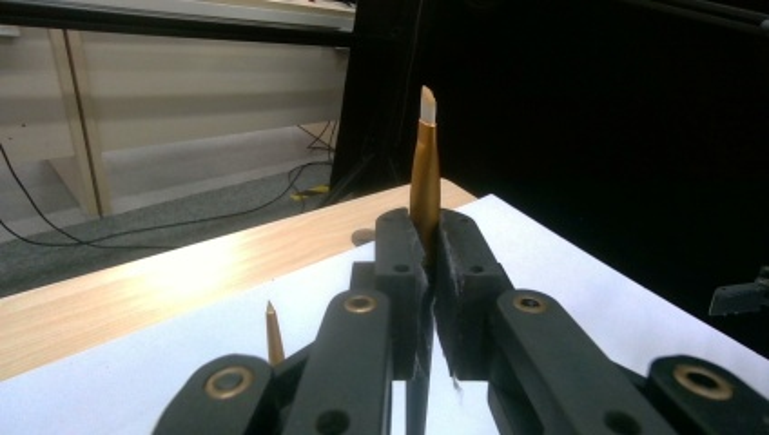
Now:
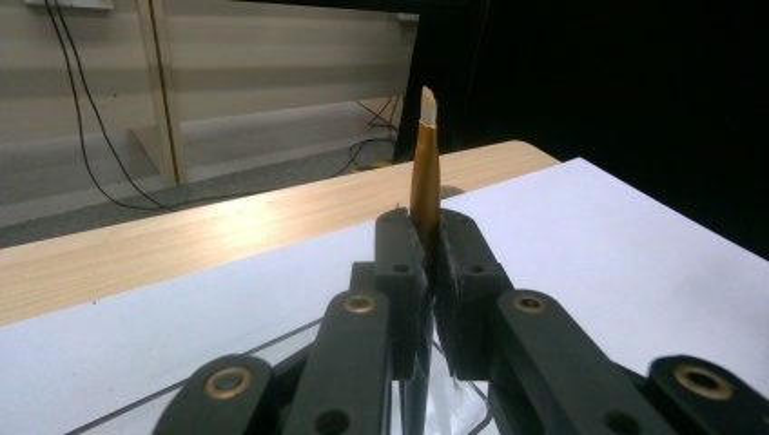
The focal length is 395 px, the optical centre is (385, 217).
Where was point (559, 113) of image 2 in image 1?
[485, 140]
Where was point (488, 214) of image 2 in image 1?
hidden
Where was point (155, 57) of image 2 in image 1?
[71, 85]
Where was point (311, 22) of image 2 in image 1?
[243, 50]
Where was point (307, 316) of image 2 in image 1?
hidden
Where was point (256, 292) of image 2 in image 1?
[161, 361]
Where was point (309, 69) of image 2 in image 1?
[243, 96]
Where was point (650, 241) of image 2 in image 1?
[547, 275]
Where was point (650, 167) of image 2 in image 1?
[565, 191]
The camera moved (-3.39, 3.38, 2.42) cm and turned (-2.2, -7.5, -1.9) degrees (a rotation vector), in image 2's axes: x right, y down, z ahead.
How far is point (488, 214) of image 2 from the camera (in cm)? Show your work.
Same point in image 1: hidden, so can't triangulate
Estimated depth ≈ 41.8 cm
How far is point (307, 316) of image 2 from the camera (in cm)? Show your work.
Same point in image 1: hidden, so can't triangulate
Estimated depth ≈ 26.8 cm
